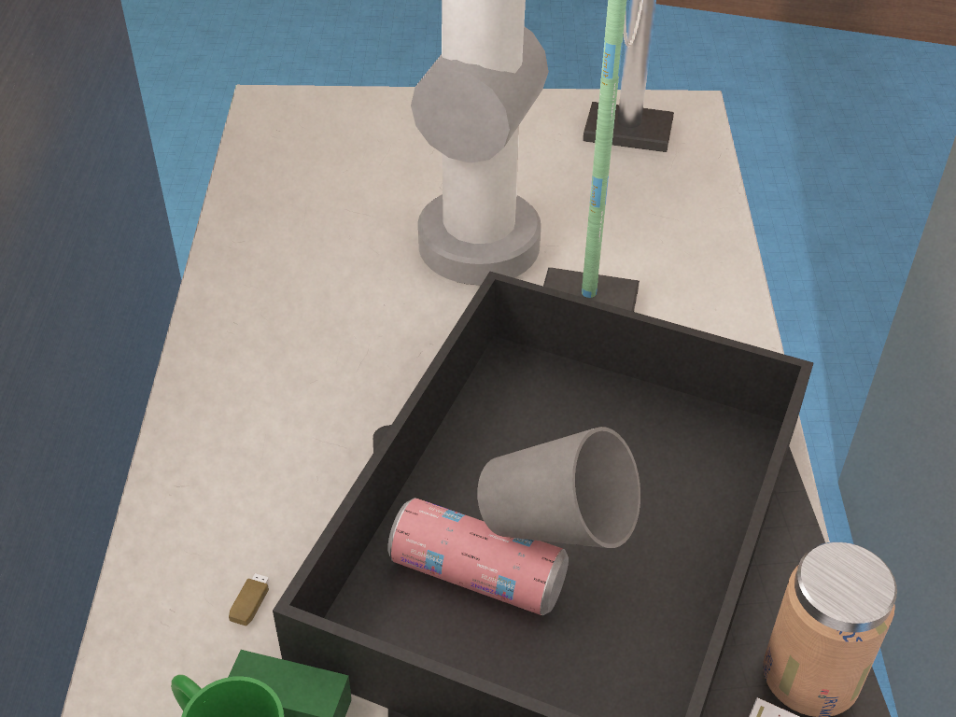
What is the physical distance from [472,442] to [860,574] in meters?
0.366

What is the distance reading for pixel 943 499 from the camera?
5.117 ft

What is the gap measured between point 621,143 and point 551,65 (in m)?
1.609

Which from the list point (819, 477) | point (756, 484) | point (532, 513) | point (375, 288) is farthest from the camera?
point (819, 477)

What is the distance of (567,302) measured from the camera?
109.6cm

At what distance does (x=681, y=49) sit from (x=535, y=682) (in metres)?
2.363

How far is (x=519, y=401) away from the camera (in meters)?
1.102

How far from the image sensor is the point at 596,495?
3.020ft

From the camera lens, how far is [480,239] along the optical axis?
1.209 m

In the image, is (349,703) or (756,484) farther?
(756,484)

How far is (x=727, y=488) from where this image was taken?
3.388 feet

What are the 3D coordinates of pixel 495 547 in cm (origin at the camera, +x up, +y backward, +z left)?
(-14.4, -92.3, -1.3)

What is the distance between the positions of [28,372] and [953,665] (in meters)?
1.146

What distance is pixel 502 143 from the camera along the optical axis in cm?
109.5

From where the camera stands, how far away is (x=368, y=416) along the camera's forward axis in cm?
109.3

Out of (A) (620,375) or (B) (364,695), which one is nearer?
(B) (364,695)

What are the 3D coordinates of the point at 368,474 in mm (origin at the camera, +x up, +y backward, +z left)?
(-91, -947, 85)
